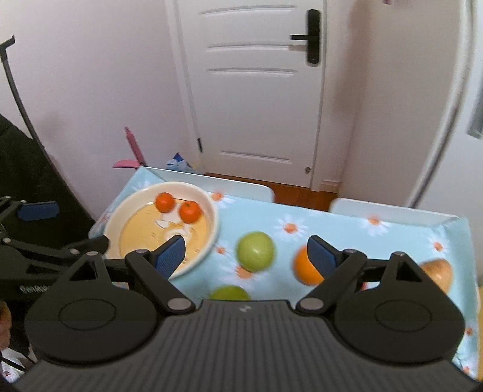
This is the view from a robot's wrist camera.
straight-line distance the cream plate at (211, 229) to the green apple at (256, 250): 8 centimetres
the daisy tablecloth at (332, 229) camera range: 34 centimetres
closer one (the green apple at (256, 250), the cream plate at (211, 229)): the green apple
the spot at (139, 267) z-depth: 8 centimetres
